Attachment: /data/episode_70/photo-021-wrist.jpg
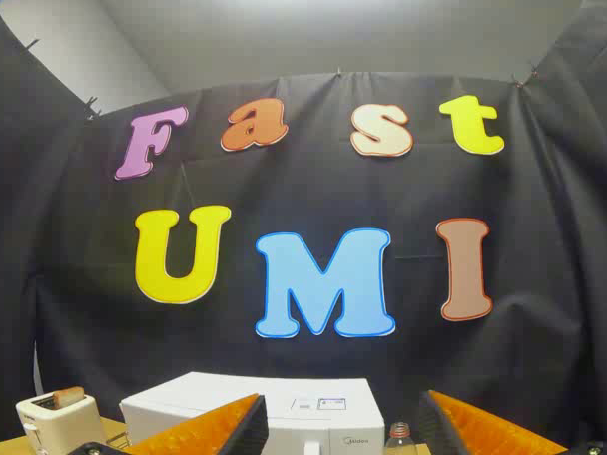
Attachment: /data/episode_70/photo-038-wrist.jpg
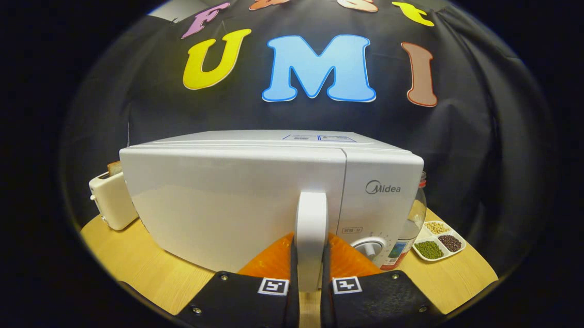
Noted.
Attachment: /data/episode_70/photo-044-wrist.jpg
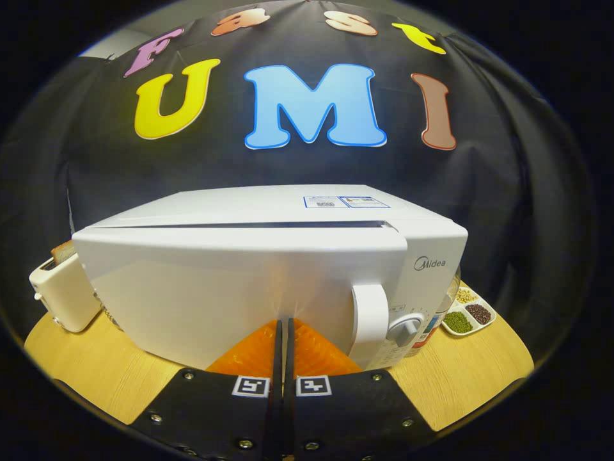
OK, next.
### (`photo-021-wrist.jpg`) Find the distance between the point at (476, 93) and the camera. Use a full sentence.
In camera coordinates, the point at (476, 93) has a depth of 937 millimeters.

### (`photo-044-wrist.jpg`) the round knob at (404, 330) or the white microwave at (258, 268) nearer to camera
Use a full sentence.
Of the round knob at (404, 330) and the white microwave at (258, 268), the shallower in depth is the white microwave.

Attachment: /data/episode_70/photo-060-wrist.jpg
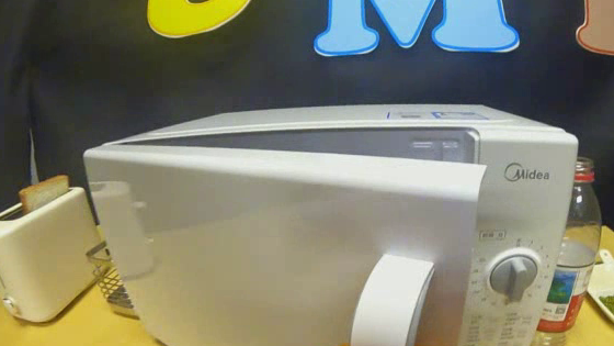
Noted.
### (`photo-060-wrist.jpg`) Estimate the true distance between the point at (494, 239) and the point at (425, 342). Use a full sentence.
The real-world distance between the point at (494, 239) and the point at (425, 342) is approximately 124 millimeters.

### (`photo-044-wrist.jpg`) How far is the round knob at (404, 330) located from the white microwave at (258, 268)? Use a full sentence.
A string stretched from the round knob at (404, 330) to the white microwave at (258, 268) would measure 150 millimeters.

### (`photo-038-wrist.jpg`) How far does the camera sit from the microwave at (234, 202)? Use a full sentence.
The z-distance from the camera to the microwave at (234, 202) is 134 millimeters.

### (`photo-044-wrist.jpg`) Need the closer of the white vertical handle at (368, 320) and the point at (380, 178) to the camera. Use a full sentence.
Of the white vertical handle at (368, 320) and the point at (380, 178), the shallower in depth is the white vertical handle at (368, 320).

